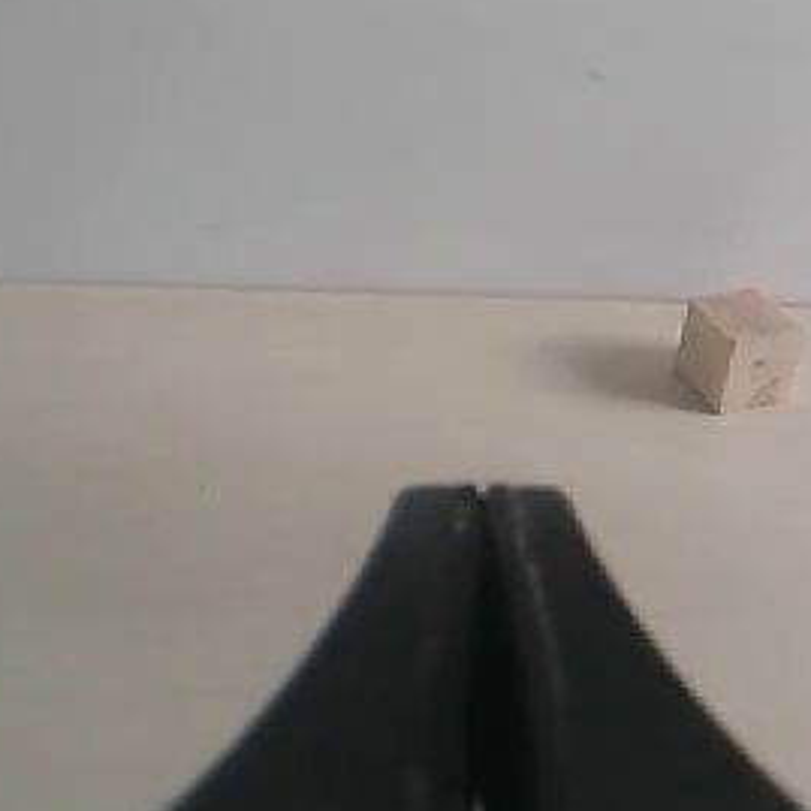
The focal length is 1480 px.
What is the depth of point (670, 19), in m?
0.687
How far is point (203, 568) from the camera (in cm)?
56.5
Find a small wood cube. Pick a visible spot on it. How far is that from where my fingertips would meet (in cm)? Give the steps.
Where the fingertips would meet: pixel (500, 596), depth ≈ 12.0 cm
Small wood cube: pixel (737, 360), depth ≈ 67.1 cm
Forward = object depth - fingertip depth = 67.1 - 12.0 = 55.1 cm
Right of the fingertips ≈ 11.5 cm
Down from the fingertips ≈ 4.0 cm
Total distance = √(forward² + right² + down²) = √(55.1² + 11.5² + 4.0²) = 56.4 cm
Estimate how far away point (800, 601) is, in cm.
58.0
